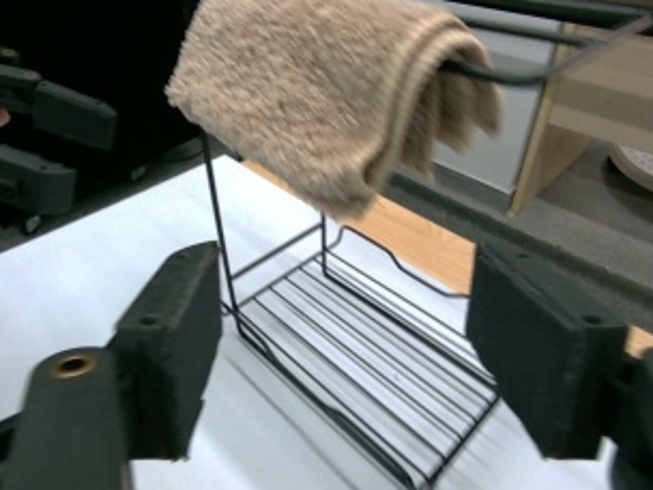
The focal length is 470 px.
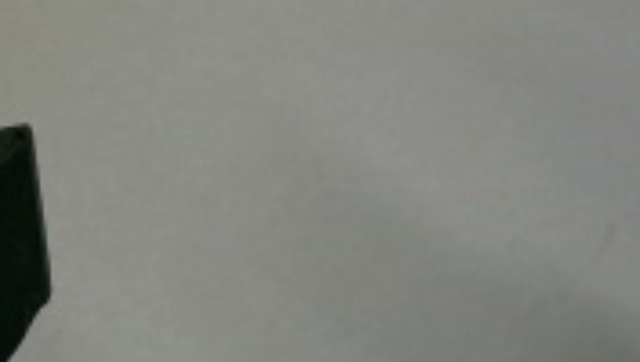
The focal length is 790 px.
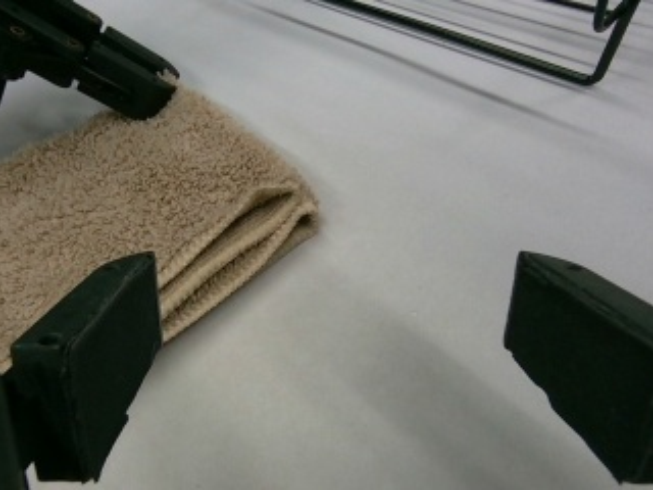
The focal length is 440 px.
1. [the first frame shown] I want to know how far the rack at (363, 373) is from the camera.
14.7 inches
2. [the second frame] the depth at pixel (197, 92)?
7.0 inches
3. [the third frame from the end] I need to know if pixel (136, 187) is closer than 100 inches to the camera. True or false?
true
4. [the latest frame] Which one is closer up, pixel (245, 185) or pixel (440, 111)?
pixel (245, 185)
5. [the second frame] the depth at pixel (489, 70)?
6.5 inches
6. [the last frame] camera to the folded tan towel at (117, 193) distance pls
7.3 inches
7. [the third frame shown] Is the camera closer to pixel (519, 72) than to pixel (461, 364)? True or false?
false
